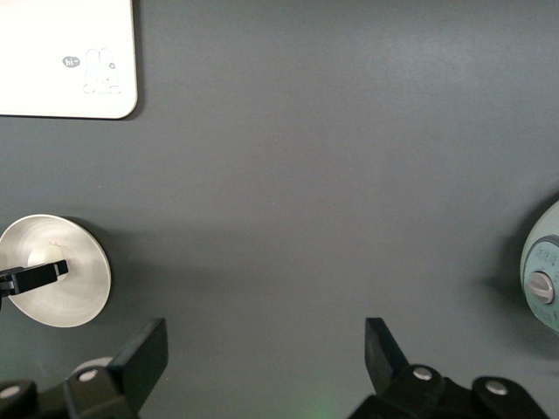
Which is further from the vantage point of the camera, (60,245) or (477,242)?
(60,245)

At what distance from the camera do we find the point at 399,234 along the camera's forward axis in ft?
1.677

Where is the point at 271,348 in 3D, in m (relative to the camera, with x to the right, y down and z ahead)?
(-0.018, 0.236, 0.576)

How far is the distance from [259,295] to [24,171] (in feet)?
1.419

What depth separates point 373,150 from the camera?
0.487 metres

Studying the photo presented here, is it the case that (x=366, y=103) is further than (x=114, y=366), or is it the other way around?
(x=366, y=103)

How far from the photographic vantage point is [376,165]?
0.491m

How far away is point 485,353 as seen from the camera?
0.541 meters

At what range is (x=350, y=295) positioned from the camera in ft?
1.774

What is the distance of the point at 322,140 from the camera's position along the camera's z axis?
0.490 m

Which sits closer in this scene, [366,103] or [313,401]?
[366,103]

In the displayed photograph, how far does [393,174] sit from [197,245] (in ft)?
1.057

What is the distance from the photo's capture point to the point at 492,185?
48.3cm

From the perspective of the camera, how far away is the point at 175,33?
18.70 inches

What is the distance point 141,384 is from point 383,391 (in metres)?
0.089

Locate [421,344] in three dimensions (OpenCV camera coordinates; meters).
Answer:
(0.228, 0.218, 0.548)

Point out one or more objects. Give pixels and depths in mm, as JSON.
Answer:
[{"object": "tray", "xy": [65, 53], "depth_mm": 493}, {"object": "plate", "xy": [74, 293], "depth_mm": 578}]

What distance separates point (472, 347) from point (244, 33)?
23.47 inches
